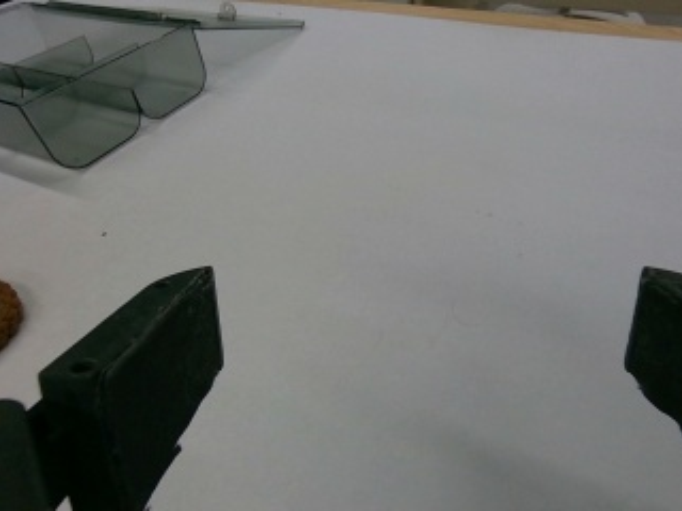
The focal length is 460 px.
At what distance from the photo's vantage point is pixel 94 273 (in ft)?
0.688

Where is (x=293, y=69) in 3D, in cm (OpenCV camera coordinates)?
(-3.5, -13.9, 34.8)

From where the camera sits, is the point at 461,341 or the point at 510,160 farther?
the point at 510,160

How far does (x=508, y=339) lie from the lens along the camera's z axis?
0.510ft

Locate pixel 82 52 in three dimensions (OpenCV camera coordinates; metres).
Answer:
(-0.197, -0.156, 0.371)

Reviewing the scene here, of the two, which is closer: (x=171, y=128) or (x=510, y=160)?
(x=510, y=160)

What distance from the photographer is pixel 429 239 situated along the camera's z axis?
19.7cm

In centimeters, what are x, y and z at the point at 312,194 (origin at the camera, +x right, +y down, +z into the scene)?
(-1.4, -3.0, 23.1)

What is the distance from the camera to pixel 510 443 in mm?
130

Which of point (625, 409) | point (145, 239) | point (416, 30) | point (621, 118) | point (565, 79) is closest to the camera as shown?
point (625, 409)

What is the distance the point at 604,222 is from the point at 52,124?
275mm

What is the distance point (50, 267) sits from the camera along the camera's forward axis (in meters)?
0.217

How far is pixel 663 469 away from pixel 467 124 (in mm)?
196

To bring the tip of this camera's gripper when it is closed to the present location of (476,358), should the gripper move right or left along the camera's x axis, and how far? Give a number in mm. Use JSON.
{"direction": "right", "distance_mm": 27}

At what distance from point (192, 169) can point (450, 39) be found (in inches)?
8.95

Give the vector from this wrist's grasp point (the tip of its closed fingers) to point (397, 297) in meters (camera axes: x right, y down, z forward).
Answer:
(0.003, 0.009, 0.065)

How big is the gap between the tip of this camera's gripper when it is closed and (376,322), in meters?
0.061

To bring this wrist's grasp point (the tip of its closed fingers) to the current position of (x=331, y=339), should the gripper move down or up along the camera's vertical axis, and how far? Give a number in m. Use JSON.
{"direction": "down", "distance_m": 0.024}

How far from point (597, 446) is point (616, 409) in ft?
0.046

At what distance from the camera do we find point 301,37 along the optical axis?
395 mm

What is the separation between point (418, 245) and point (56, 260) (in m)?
0.163

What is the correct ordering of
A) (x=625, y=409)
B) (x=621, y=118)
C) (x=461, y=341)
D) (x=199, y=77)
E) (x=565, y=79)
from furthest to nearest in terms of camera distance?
(x=199, y=77) → (x=565, y=79) → (x=621, y=118) → (x=461, y=341) → (x=625, y=409)

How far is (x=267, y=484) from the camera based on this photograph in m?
0.133

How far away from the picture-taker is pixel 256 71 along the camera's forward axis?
1.152 feet

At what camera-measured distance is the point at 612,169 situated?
8.48 inches

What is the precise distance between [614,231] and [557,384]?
8.2 centimetres

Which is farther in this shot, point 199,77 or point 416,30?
point 416,30
